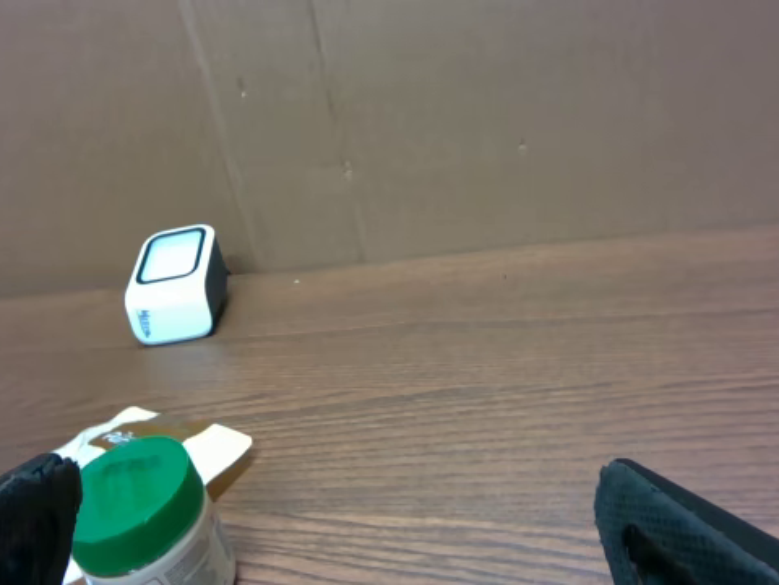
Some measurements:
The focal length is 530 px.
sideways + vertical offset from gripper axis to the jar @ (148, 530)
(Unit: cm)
You'd move 8.9 cm to the left and 12.3 cm down.

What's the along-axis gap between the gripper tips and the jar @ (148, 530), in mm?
Still 96 mm.

